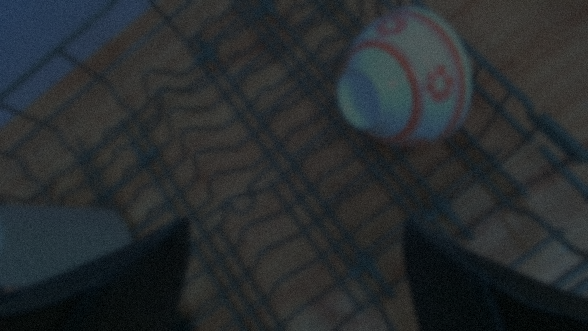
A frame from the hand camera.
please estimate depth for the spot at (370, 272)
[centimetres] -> Along the camera's viewing axis, the spot at (370, 272) is 33 cm out.
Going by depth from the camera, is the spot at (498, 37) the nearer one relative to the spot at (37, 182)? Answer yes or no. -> Yes.
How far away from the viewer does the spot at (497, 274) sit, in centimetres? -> By my estimate, the spot at (497, 274) is 9 cm from the camera.
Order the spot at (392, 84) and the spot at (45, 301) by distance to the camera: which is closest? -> Looking at the spot at (392, 84) and the spot at (45, 301), what sits nearer the lens is the spot at (45, 301).
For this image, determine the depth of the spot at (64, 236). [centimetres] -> The estimated depth of the spot at (64, 236) from the camera is 33 cm.
